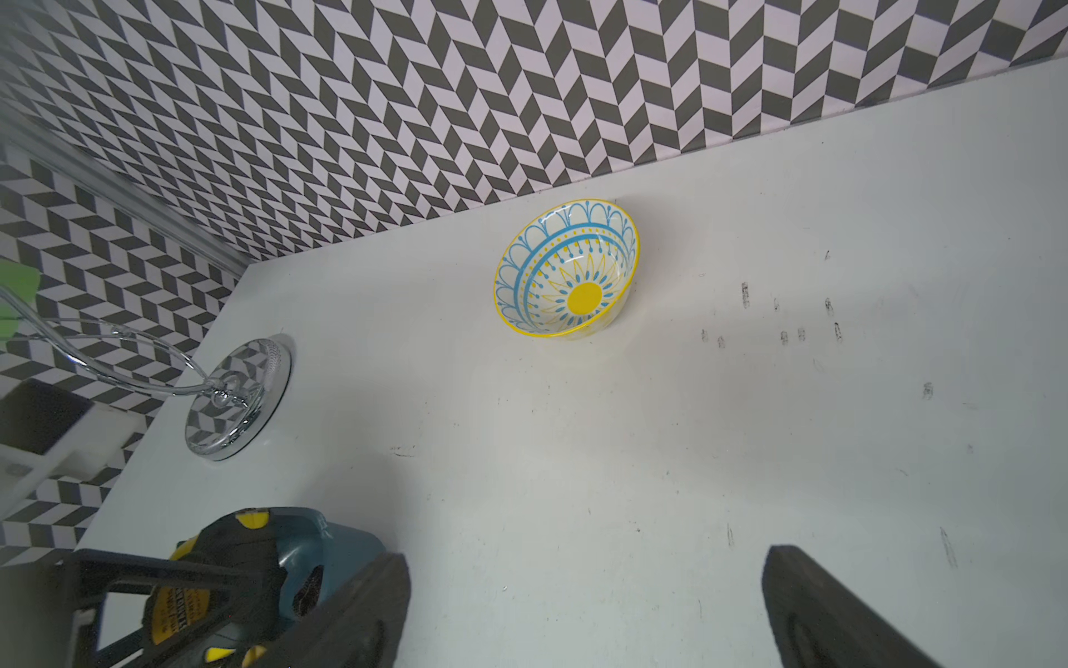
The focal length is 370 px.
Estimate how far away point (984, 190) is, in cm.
24.8
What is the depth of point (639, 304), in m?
0.308
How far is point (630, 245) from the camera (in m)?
0.278
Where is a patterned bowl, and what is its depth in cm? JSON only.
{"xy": [569, 263], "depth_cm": 33.6}
